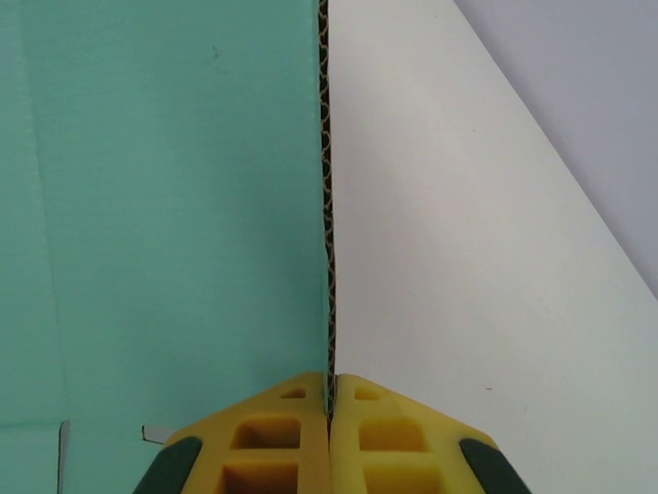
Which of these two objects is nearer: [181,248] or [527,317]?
[181,248]

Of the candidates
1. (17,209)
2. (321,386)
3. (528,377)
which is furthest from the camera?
(528,377)

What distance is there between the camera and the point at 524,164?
1.289ft

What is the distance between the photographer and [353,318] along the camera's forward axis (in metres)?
0.245

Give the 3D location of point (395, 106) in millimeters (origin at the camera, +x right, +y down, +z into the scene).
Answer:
(53, -115, 329)

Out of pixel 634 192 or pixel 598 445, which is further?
pixel 634 192

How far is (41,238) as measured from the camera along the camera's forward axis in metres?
0.117

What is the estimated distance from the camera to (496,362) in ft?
0.943

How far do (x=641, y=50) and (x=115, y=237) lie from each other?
0.440 meters

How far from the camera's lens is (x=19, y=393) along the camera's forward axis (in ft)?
0.377

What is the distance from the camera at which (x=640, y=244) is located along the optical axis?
428 mm

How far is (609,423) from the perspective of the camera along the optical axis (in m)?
0.324

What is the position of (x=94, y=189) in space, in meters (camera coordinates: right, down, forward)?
(-0.069, -0.016, 0.116)

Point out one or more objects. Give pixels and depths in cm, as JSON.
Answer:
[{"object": "sheet", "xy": [165, 206], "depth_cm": 11.8}]

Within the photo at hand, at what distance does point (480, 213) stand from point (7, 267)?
1.023 ft

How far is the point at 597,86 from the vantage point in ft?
1.265

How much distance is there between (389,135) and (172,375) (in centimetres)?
24.9

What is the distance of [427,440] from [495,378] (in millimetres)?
247
